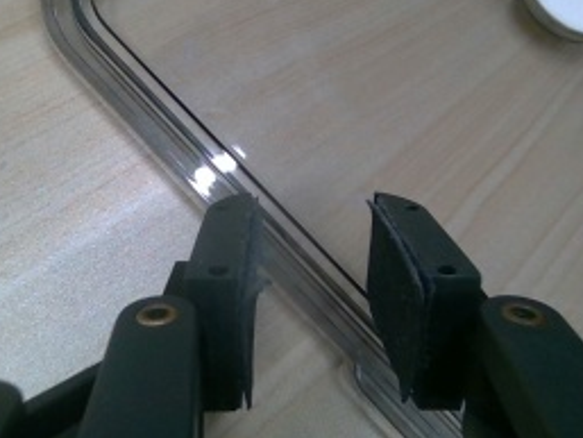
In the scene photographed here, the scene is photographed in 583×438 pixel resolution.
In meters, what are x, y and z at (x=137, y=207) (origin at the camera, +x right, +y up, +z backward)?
(-0.035, 0.003, -0.110)

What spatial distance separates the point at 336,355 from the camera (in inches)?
4.48

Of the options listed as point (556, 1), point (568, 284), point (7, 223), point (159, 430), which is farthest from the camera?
point (556, 1)

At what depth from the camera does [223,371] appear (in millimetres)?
68

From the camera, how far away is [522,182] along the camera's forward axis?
15.3 centimetres

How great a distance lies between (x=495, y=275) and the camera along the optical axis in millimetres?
137

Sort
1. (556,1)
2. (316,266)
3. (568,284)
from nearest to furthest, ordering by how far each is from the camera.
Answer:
(316,266) < (568,284) < (556,1)

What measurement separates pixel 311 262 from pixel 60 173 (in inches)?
2.43

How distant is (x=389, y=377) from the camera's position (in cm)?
11.0

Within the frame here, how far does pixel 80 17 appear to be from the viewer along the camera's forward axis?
4.84 inches

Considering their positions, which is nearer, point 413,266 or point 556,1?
point 413,266

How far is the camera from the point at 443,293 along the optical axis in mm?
72

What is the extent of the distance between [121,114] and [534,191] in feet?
0.401

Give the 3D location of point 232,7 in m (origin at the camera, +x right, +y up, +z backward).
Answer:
(-0.017, 0.062, -0.141)

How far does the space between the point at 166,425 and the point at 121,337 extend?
0.60 inches

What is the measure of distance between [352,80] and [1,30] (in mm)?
95

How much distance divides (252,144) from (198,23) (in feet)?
0.130

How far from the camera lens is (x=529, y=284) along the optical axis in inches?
5.50

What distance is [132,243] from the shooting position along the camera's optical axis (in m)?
0.107

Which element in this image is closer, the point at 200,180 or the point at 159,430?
the point at 159,430

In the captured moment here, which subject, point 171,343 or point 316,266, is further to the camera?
point 316,266

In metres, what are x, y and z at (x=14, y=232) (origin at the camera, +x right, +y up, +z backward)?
(-0.058, -0.003, -0.100)

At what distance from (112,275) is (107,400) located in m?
0.058
